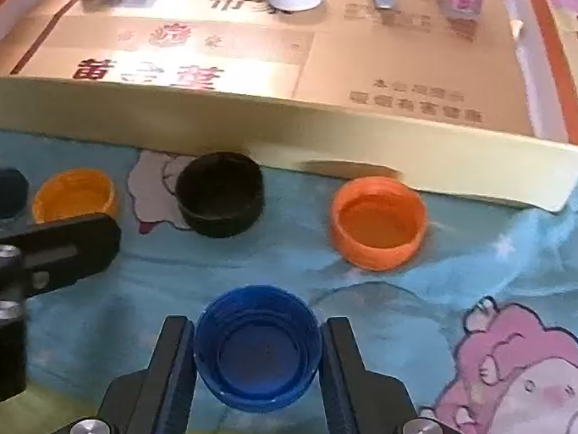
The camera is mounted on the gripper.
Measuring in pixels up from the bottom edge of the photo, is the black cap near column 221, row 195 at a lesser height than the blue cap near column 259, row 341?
no
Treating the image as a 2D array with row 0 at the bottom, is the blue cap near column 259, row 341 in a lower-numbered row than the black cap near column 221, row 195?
yes
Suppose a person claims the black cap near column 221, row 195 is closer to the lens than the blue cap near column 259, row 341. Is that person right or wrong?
wrong
